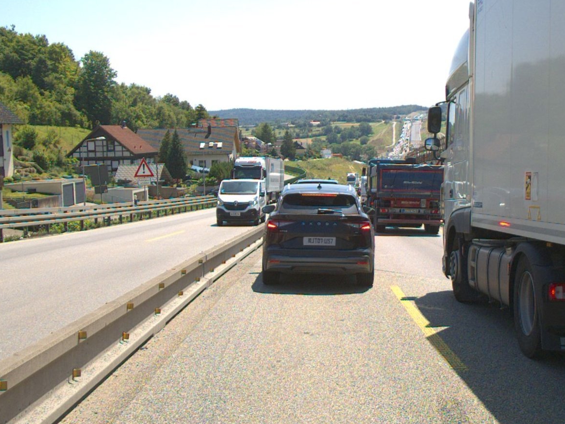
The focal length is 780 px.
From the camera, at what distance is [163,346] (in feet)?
25.4

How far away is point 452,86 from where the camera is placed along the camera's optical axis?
11.8 metres

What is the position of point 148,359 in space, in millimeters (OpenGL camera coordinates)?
(-1206, -1259, -7163)

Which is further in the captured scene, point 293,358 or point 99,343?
point 293,358

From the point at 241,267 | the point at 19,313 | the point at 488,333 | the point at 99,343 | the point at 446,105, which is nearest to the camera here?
the point at 99,343

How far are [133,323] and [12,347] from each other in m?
1.27

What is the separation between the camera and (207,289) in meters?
12.2

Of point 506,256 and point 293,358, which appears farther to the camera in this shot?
point 506,256

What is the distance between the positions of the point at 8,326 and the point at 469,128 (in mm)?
6186

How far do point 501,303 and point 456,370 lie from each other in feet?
7.75

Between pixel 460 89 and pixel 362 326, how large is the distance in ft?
13.3

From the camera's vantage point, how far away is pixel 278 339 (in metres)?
8.19

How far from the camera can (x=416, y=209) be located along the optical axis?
1119 inches

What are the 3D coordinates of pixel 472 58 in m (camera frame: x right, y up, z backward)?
(2.47, 1.91, -10.06)

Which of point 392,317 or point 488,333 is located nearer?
point 488,333

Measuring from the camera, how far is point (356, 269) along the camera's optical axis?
1179 centimetres

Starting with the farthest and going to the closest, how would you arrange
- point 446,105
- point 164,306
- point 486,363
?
point 446,105 → point 164,306 → point 486,363

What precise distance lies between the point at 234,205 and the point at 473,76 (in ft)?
82.8

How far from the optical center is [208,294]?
38.0ft

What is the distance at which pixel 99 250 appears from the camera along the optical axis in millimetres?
19609

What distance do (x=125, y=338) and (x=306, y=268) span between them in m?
4.90

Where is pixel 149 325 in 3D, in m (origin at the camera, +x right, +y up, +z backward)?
(-1.37, -1.12, -8.24)

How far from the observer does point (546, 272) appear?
672 cm
